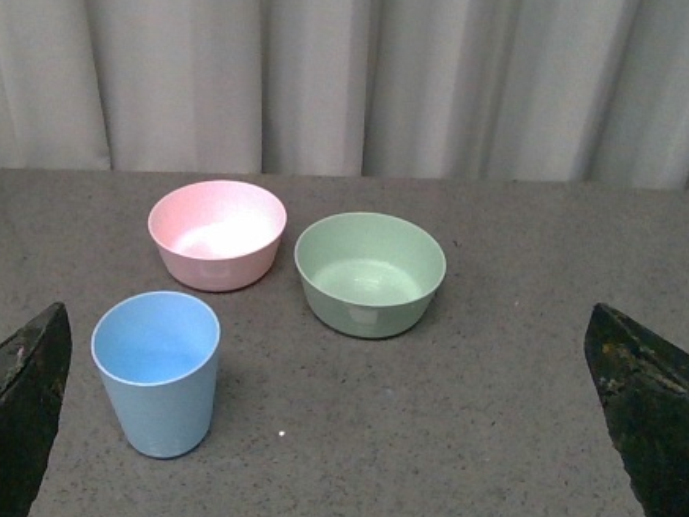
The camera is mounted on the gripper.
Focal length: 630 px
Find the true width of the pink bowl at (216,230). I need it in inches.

Around 4.4 inches.

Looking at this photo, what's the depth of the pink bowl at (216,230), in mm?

Around 599 millimeters.

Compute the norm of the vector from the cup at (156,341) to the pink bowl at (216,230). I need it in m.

Around 0.194 meters.

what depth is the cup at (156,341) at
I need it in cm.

Around 41.6 centimeters.

